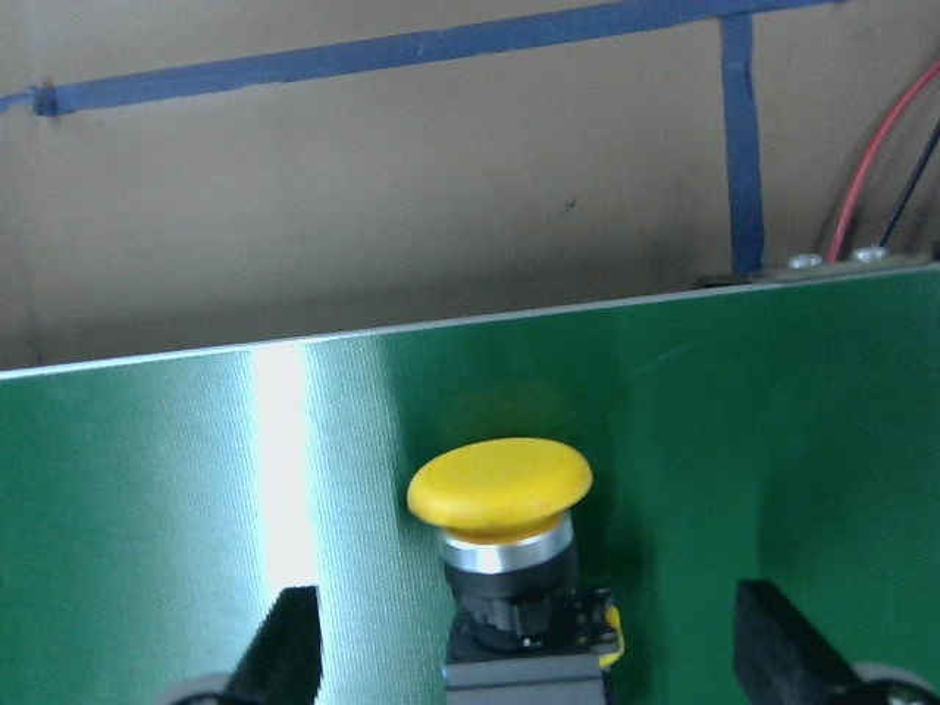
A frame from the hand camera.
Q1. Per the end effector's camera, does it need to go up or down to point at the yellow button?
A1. Should be up.

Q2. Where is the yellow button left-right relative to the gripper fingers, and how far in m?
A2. 0.006 meters left or so.

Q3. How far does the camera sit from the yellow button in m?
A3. About 0.145 meters.

